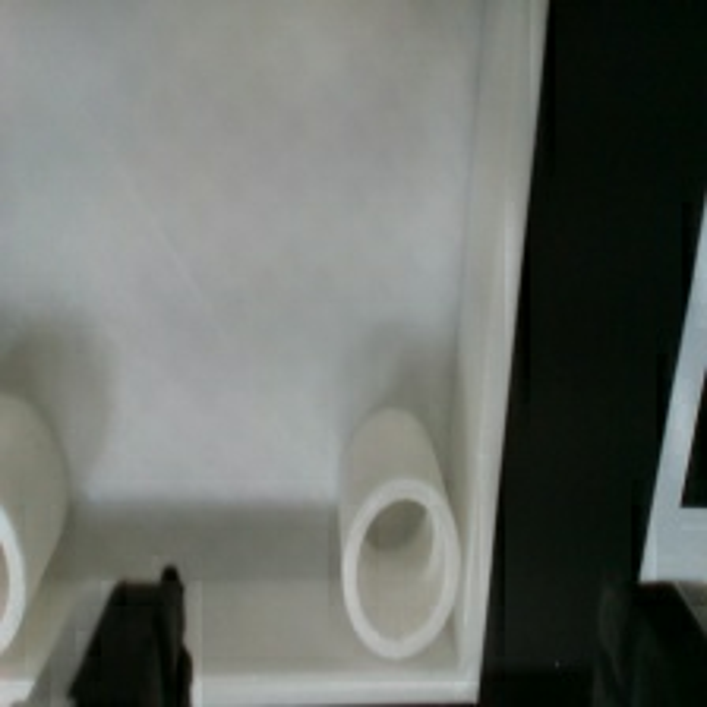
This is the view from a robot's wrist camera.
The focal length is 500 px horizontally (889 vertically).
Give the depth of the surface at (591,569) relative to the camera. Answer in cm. The camera is 17.9 cm from the surface at (591,569).
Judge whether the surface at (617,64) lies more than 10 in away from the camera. No
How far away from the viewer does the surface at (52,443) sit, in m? Maybe 0.143 m.
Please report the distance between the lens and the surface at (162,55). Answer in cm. Close to 12.9 cm.
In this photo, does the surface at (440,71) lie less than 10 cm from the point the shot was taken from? No
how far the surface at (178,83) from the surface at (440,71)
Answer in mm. 70 mm or so.
